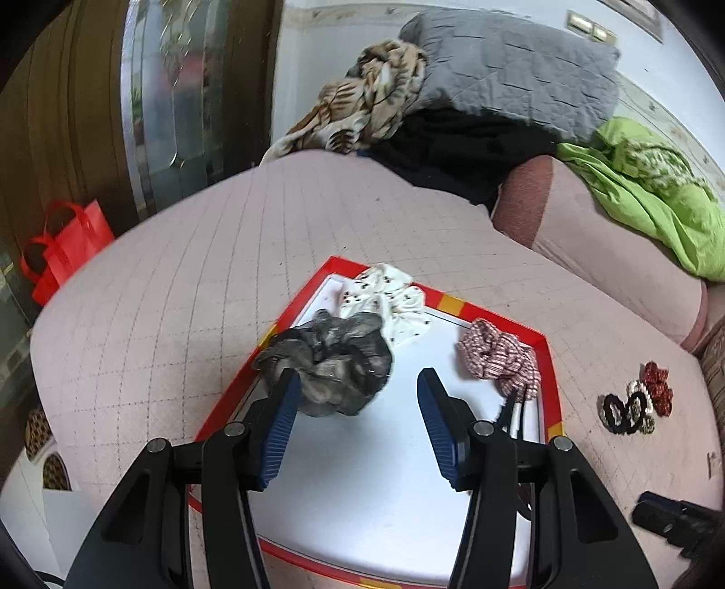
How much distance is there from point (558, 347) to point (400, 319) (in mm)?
238

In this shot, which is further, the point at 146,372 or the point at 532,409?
the point at 532,409

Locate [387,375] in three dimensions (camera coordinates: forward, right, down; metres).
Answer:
(0.198, 0.020, 0.052)

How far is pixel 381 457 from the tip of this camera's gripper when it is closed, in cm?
8.8

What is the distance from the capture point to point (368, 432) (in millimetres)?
188

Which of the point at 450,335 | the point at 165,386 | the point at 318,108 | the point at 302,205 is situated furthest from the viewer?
the point at 318,108

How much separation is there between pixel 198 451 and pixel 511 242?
59.4cm

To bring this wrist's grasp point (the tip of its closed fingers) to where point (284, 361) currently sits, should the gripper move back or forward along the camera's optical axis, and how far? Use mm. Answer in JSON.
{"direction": "forward", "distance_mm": 29}

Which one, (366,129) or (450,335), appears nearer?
(450,335)

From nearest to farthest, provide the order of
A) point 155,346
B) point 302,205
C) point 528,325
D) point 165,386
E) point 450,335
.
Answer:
point 165,386, point 155,346, point 450,335, point 528,325, point 302,205

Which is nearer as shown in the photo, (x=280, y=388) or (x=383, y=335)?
(x=280, y=388)

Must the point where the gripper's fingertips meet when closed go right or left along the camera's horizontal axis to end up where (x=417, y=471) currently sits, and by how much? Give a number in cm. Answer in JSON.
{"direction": "right", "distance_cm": 4.1}

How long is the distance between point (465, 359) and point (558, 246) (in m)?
0.466

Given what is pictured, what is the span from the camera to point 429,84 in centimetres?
51.1

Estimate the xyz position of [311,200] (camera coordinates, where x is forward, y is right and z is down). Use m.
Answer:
(0.464, -0.085, -0.183)

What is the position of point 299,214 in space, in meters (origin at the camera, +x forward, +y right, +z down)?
(0.423, -0.098, -0.144)

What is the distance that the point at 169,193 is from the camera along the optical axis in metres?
0.669

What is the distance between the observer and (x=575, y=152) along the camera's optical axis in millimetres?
453

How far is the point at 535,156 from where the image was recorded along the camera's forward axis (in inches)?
19.56

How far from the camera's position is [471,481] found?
0.204 ft

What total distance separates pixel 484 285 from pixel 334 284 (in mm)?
215

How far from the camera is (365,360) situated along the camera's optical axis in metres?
0.192

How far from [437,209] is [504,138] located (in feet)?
0.883

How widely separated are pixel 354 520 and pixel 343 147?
72.8 centimetres

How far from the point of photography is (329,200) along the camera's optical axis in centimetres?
47.1

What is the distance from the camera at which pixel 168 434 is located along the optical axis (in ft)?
0.518

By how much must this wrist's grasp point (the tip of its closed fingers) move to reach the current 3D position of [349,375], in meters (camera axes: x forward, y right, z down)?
(0.039, -0.007, 0.010)
